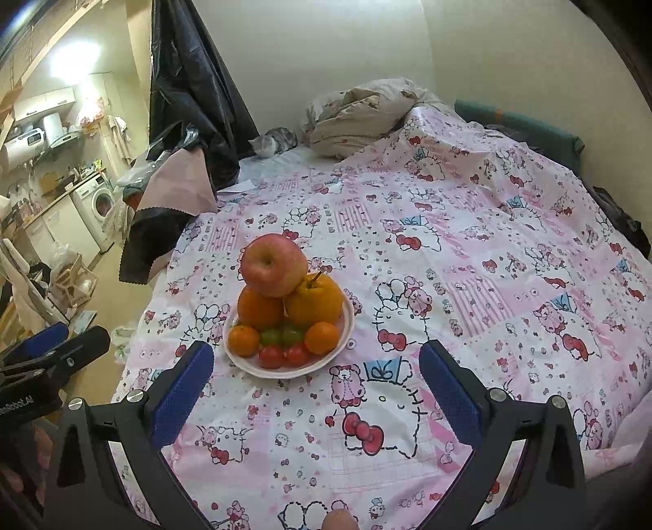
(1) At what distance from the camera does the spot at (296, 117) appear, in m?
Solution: That's 1.395 metres.
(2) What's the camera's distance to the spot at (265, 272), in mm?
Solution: The spot at (265, 272) sits about 297 millimetres away.
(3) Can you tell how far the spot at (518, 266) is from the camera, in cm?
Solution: Around 34.9 centimetres.
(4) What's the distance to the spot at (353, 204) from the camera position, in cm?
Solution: Its depth is about 62.4 centimetres.
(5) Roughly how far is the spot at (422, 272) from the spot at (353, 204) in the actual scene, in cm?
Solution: About 29.6 centimetres.
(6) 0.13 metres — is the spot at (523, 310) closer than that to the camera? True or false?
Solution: False
